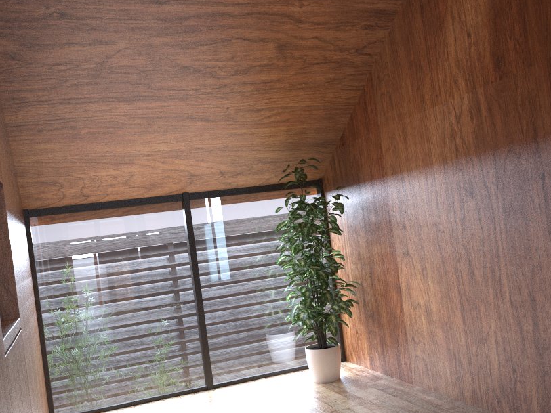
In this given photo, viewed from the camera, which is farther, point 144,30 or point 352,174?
point 352,174

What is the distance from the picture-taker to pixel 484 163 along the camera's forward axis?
321 centimetres

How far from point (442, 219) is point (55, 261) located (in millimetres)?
2749

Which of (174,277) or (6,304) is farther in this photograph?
(174,277)

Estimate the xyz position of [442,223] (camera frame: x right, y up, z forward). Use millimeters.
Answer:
(995, -100, 3602)

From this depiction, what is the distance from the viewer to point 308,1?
3538 mm

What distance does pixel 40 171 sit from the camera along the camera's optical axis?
4.04 meters

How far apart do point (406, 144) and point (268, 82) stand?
3.25 ft

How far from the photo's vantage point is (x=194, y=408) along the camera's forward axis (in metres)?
4.17

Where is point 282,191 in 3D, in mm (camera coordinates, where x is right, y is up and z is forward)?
(61, 126, 5029)

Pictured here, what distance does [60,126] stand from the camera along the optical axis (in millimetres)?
3756

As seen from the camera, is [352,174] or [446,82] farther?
[352,174]

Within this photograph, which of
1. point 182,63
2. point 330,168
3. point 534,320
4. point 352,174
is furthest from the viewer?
point 330,168

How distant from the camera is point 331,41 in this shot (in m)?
3.86

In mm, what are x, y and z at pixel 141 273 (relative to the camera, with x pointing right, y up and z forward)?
(-1028, -514, 4581)

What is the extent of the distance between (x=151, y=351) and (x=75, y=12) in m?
2.55

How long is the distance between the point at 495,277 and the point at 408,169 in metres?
0.97

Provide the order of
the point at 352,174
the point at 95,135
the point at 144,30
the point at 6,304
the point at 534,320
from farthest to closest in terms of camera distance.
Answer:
the point at 352,174 > the point at 95,135 > the point at 144,30 > the point at 534,320 > the point at 6,304

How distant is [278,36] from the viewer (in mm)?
3693

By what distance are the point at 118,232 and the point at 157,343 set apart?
35.7 inches

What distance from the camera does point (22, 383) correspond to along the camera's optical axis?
97.2 inches

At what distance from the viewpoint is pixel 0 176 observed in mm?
2729

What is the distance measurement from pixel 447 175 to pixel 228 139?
5.25 ft
